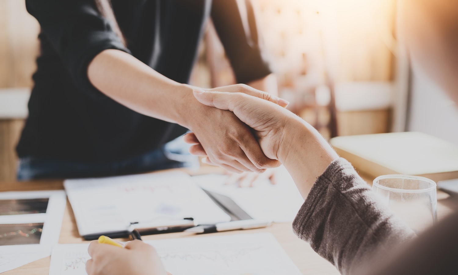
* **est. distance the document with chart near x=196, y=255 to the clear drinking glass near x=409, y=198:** 26.0 cm
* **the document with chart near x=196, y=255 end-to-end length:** 28.5 cm
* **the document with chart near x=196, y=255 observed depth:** 61.6 cm
